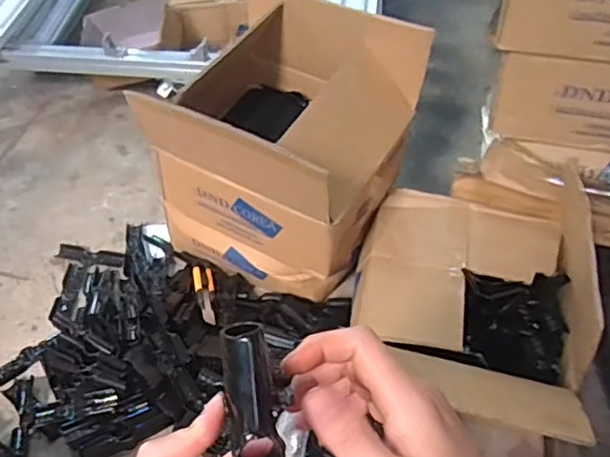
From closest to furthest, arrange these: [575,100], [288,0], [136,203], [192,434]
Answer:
[192,434] < [575,100] < [288,0] < [136,203]

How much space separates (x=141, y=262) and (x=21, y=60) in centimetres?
59.9

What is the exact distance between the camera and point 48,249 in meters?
1.124

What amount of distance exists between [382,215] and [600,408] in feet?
1.407

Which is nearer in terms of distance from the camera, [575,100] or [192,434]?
[192,434]

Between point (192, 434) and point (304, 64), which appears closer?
point (192, 434)

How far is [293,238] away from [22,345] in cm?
48.6

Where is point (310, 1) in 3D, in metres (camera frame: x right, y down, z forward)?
(0.002, -0.332, 0.962)

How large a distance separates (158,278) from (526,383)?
594 mm

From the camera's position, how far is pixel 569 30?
2.707 feet

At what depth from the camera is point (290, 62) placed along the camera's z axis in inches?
41.01

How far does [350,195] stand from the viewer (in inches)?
33.87

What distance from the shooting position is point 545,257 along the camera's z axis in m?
0.995

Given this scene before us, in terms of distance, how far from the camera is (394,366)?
1.071 ft

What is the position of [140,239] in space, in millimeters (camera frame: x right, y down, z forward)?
(-311, 22, 1138)

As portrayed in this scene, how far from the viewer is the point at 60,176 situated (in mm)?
1255

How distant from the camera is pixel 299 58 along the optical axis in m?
1.029

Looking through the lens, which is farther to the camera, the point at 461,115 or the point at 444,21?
the point at 444,21

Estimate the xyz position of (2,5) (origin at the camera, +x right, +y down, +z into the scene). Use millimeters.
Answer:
(-663, -487, 1327)

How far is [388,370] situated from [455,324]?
0.594 metres

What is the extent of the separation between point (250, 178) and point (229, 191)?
72 millimetres

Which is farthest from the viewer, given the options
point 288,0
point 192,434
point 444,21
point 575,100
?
point 444,21

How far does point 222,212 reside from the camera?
3.167 feet
